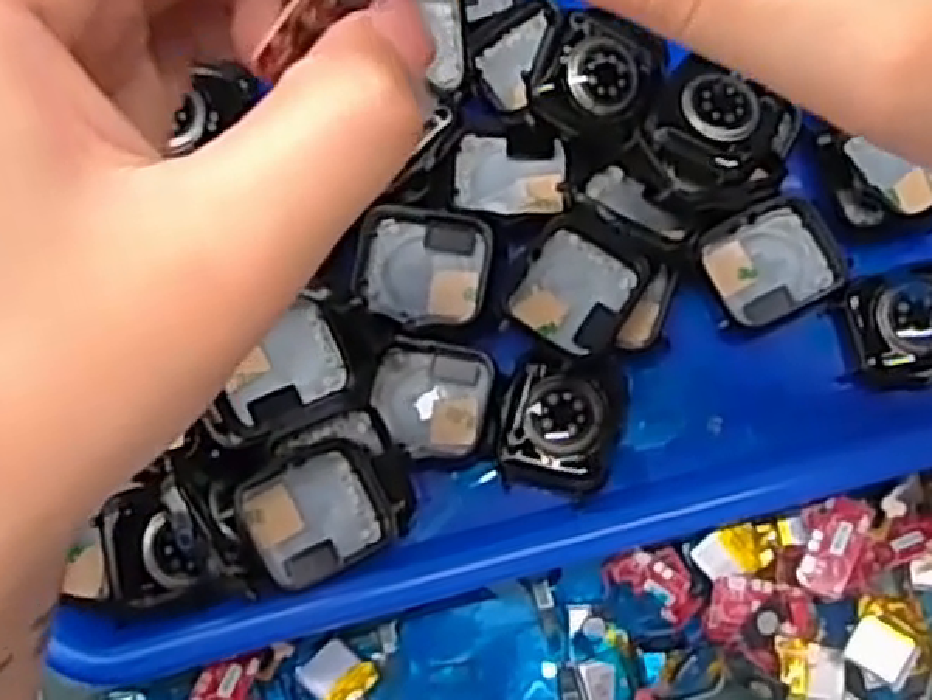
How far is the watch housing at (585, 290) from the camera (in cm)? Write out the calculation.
Edges: (602, 243), (547, 345)
True size ≈ 3.6 cm
Size in pixels = sqrt((602 - 547)^2 + (345 - 243)^2) = 116 px
Focal length ≈ 1110 px
Distance = focal length * true size / size in pixels = 1110 * 3.6 / 116 = 34.4 cm
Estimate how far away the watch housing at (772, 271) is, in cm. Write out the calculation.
Edges: (713, 292), (828, 231)
True size ≈ 4.2 cm
Size in pixels = sqrt((828 - 713)^2 + (292 - 231)^2) = 130 px
Distance = focal length * true size / size in pixels = 1110 * 4.2 / 130 = 35.9 cm
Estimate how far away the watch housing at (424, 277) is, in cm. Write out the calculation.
Edges: (357, 272), (490, 271)
True size ≈ 4.2 cm
Size in pixels = sqrt((490 - 357)^2 + (272 - 271)^2) = 133 px
Distance = focal length * true size / size in pixels = 1110 * 4.2 / 133 = 35.1 cm
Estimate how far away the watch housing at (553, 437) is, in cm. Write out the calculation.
Edges: (561, 360), (561, 493)
True size ≈ 4.1 cm
Size in pixels = 493 - 360 = 133 px
Distance = focal length * true size / size in pixels = 1110 * 4.1 / 133 = 34.2 cm
